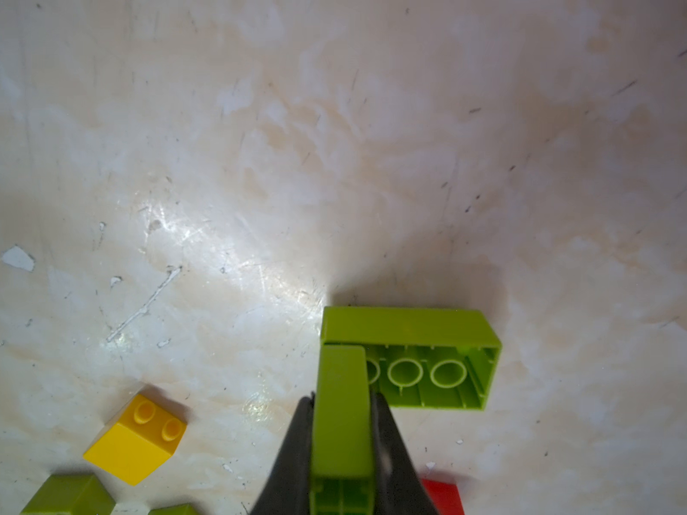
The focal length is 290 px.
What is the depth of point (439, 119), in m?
0.094
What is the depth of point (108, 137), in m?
0.101
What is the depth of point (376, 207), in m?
0.107
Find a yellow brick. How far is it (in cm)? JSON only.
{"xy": [140, 440], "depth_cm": 14.1}
